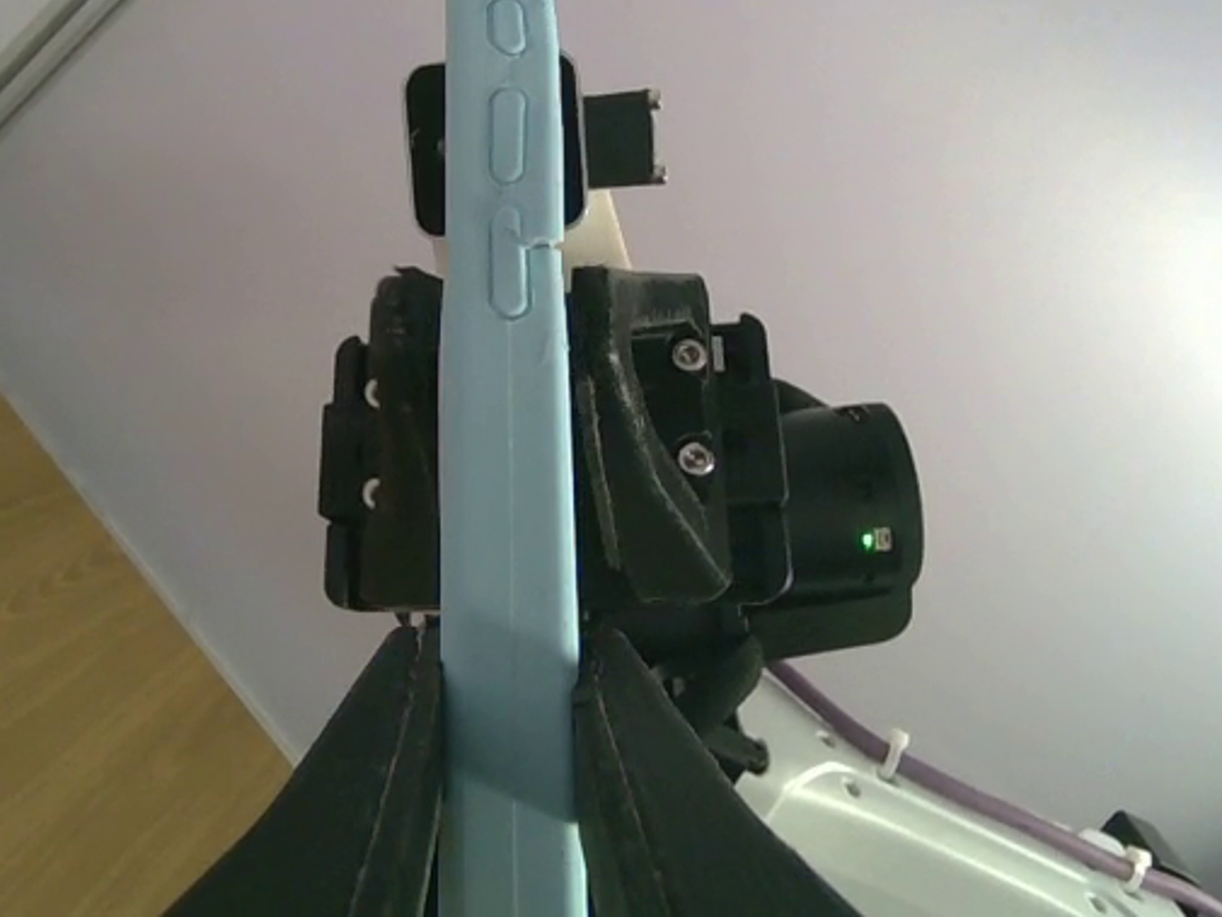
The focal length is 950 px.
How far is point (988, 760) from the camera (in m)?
0.66
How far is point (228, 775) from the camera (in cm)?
62.9
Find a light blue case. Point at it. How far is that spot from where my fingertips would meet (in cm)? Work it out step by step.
Where the fingertips would meet: pixel (509, 686), depth ≈ 9.5 cm
Light blue case: pixel (492, 717), depth ≈ 7.6 cm
Ahead = object depth - fingertip depth = 7.6 - 9.5 = -1.9 cm
Right of the fingertips ≈ -0.2 cm
Down from the fingertips ≈ -0.4 cm
Total distance = √(ahead² + right² + down²) = √((-1.9)² + (-0.2)² + (-0.4)²) = 2.0 cm
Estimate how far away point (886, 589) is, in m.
0.27
